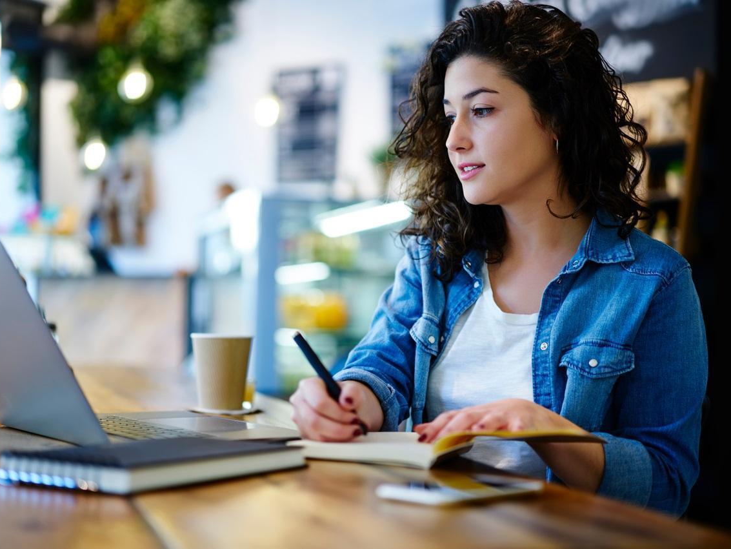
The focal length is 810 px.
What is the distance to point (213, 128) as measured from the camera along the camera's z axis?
7525 millimetres

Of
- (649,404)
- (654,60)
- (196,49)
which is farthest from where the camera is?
(196,49)

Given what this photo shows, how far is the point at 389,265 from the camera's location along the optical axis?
4042 millimetres

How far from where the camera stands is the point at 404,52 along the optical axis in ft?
20.9

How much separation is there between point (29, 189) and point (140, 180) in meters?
1.33

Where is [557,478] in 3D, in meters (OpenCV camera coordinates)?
(0.28, 0.30, 1.18)

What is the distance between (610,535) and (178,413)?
0.84 metres

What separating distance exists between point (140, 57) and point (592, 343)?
735cm

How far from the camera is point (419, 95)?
64.7 inches

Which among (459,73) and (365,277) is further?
(365,277)

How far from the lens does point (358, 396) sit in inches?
45.3

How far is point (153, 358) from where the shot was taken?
21.6ft

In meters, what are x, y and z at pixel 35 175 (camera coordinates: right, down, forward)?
(-3.41, -1.02, 8.30)

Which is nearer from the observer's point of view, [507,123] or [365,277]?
[507,123]

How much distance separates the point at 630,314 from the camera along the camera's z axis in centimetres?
122

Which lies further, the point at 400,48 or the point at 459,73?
the point at 400,48

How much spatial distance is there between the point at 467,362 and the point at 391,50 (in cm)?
545

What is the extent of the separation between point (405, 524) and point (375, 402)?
580 millimetres

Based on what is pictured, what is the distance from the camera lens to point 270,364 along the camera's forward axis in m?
3.84

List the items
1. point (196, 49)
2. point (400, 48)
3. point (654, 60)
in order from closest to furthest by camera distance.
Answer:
point (654, 60), point (400, 48), point (196, 49)

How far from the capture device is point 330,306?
3.95 m

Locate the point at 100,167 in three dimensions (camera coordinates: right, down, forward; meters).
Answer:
(-2.74, -1.10, 8.29)

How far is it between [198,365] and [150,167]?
22.7 ft
